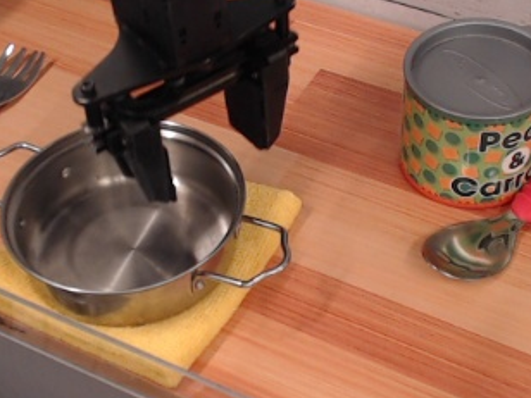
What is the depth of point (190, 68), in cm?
41.1
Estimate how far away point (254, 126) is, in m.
0.469
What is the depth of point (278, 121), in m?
0.463
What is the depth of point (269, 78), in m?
0.442
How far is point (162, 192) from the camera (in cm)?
43.9
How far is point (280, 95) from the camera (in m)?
0.453
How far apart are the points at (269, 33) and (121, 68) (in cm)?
6.8
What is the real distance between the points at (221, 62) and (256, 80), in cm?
1.8
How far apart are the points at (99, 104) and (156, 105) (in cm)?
2.6
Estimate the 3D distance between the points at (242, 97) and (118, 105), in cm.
7.3
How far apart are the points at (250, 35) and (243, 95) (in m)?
0.033
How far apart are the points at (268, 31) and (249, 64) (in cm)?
1.6
